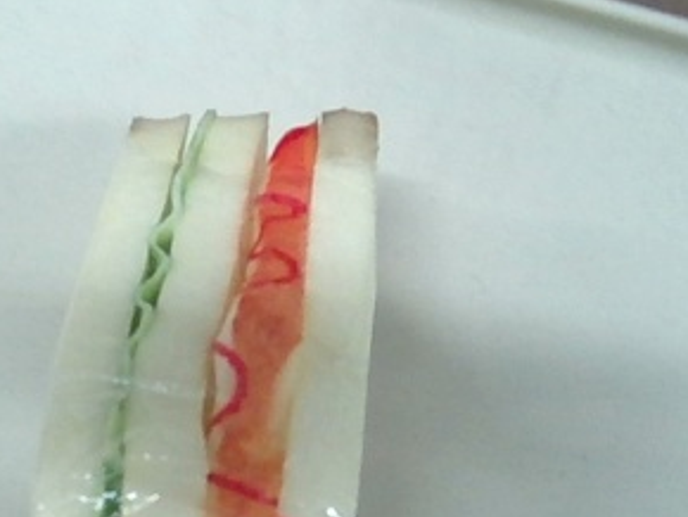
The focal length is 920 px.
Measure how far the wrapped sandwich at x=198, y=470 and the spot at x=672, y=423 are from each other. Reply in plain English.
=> About 0.165 m, straight-line.
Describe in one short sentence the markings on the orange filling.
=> It has thin, curvy red lines running along it.
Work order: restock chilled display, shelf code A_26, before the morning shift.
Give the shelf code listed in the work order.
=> A_26
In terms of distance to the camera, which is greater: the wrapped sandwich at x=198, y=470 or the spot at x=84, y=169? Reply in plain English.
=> That would be the spot at x=84, y=169.
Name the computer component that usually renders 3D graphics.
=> The graphics card (GPU)
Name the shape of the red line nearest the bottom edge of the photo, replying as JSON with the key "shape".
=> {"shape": "nearly straight line"}
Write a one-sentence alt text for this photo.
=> A sandwich with white bread and green and orange-red fillings rests on a pale surface.
